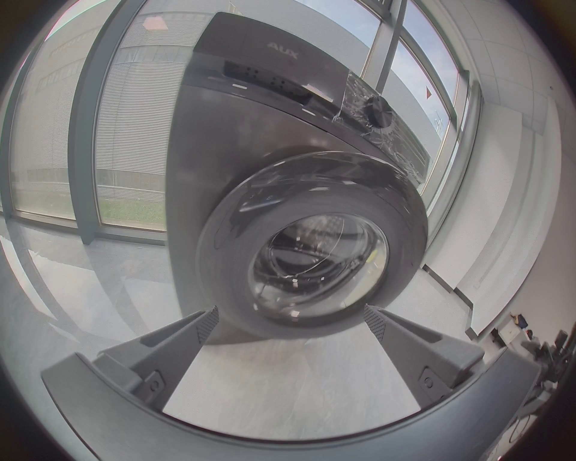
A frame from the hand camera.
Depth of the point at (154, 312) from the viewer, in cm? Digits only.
46

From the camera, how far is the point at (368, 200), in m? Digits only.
0.22

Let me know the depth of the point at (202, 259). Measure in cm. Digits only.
22

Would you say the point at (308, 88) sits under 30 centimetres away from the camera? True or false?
true

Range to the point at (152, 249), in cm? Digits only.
73

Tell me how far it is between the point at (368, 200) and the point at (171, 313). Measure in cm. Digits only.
76

